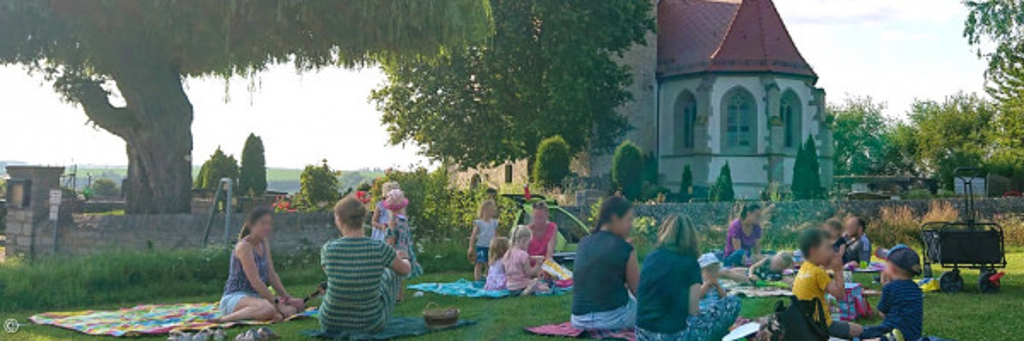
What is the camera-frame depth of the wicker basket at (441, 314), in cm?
946.1
